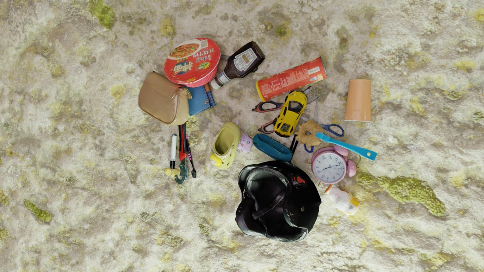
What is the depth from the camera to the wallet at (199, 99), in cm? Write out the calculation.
Edges: (187, 87), (192, 115)
Real size parallel to the image plane ~ 10.0 cm
Size in pixels = sqrt((192 - 187)**2 + (115 - 87)**2) = 28 px
Focal length ~ 350 px
Depth = focal length * real size / size in pixels = 350 * 10.0 / 28 = 125.0 cm
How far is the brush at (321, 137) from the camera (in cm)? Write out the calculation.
Edges: (298, 132), (377, 154)
Real size parallel to the image plane ~ 24.4 cm
Size in pixels = sqrt((377 - 298)**2 + (154 - 132)**2) = 82 px
Depth = focal length * real size / size in pixels = 350 * 24.4 / 82 = 104.1 cm
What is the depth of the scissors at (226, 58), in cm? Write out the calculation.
Edges: (220, 56), (256, 69)
Real size parallel to the image plane ~ 12.7 cm
Size in pixels = sqrt((256 - 220)**2 + (69 - 56)**2) = 38 px
Depth = focal length * real size / size in pixels = 350 * 12.7 / 38 = 117.0 cm
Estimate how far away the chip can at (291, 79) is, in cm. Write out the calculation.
Edges: (257, 92), (324, 66)
Real size parallel to the image plane ~ 22.3 cm
Size in pixels = sqrt((324 - 257)**2 + (92 - 66)**2) = 72 px
Depth = focal length * real size / size in pixels = 350 * 22.3 / 72 = 108.4 cm
